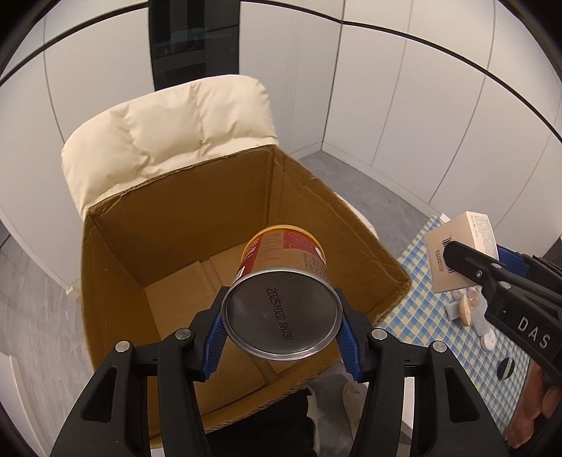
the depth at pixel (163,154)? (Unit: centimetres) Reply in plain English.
The range from the camera to pixel (163,154) is 40.9 centimetres.
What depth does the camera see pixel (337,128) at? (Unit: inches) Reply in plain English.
Pixel (337,128) sits 53.3 inches from the camera.
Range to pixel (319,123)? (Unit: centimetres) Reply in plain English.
The z-distance from the camera to pixel (319,123) is 135.6 centimetres.
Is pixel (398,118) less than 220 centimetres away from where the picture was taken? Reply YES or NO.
YES
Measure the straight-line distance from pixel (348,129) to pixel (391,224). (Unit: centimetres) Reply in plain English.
The 3D distance between pixel (348,129) and pixel (391,224) comes to 71.5 centimetres.
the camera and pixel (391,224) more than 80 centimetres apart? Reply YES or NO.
YES
